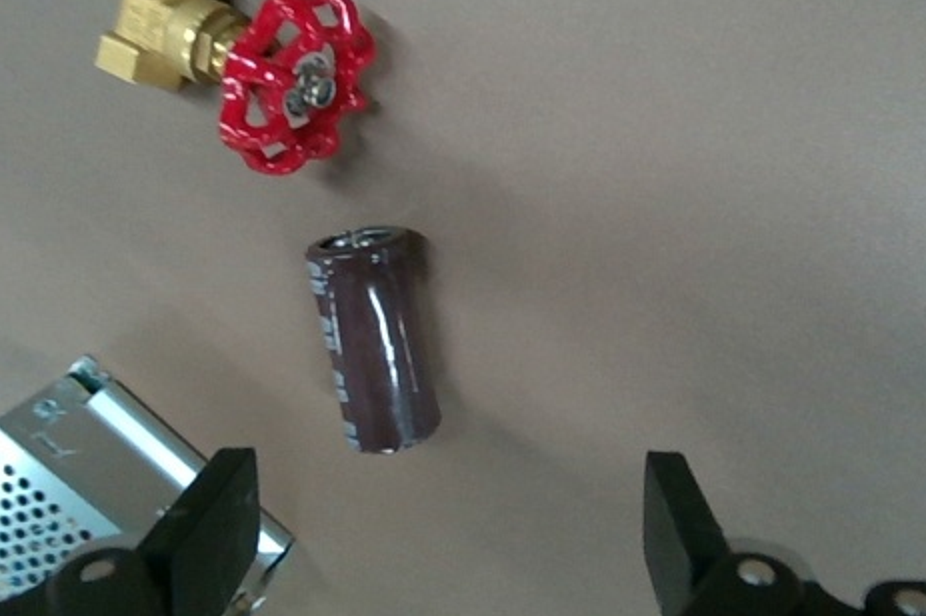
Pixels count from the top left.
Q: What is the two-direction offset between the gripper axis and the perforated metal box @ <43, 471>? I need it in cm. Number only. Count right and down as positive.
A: (-12.6, 2.2)
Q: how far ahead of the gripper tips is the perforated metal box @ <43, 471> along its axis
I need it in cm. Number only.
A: 6.4
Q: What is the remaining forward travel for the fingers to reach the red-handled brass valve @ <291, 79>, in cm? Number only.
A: 3.1
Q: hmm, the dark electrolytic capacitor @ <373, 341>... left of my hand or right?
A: left
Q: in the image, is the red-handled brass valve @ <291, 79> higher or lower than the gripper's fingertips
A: higher
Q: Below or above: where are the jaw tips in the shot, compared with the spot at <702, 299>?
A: below
